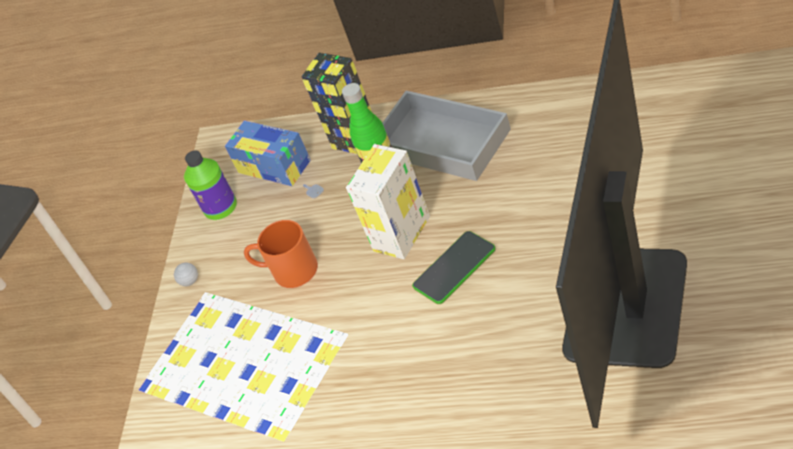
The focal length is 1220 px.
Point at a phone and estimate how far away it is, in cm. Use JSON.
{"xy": [454, 267], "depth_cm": 200.5}
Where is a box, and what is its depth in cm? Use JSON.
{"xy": [388, 201], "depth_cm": 196.5}
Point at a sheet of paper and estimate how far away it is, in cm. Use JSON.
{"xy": [244, 365], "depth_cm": 199.4}
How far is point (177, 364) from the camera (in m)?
2.032
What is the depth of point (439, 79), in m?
3.619
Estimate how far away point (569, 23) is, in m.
3.631
